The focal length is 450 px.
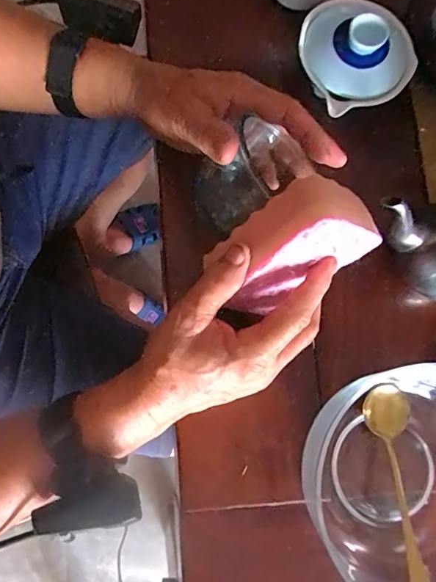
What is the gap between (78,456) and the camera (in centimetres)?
31.1

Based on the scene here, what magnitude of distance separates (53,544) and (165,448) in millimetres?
583

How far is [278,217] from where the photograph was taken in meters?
0.31

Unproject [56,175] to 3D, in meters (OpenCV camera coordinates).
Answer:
(-0.221, -0.158, 0.589)

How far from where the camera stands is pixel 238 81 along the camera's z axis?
1.122ft

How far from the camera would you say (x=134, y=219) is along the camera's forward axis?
1064 mm

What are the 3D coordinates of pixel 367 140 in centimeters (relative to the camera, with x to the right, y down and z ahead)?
(15.9, -16.3, 50.2)

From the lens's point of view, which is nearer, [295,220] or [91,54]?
[295,220]

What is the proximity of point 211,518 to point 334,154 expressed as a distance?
31.2cm

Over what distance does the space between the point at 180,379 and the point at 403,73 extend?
32.5 cm

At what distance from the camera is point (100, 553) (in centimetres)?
96.1

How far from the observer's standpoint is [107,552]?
3.159ft

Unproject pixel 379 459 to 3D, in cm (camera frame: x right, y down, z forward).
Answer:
(13.4, 14.3, 39.7)

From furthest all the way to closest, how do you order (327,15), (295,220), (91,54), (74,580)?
(74,580) > (327,15) > (91,54) > (295,220)

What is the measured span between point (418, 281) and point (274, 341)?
0.557 ft

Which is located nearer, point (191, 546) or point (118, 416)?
point (118, 416)

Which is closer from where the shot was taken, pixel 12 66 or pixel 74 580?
pixel 12 66

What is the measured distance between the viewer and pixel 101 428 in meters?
0.32

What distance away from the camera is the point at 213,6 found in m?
0.49

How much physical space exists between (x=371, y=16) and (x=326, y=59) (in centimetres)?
5.1

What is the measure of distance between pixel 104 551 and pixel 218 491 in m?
0.76

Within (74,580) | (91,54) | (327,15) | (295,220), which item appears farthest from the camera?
(74,580)

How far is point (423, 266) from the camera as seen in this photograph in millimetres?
390
